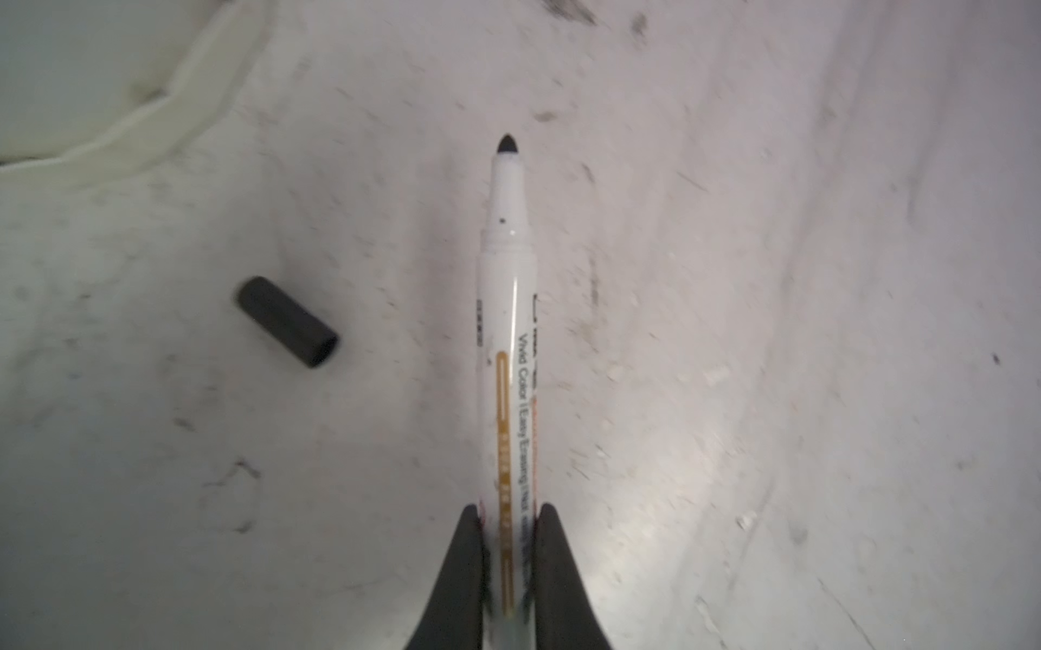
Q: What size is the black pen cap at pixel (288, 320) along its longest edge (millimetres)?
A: 36
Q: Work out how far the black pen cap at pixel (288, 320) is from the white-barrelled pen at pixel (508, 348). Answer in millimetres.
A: 87
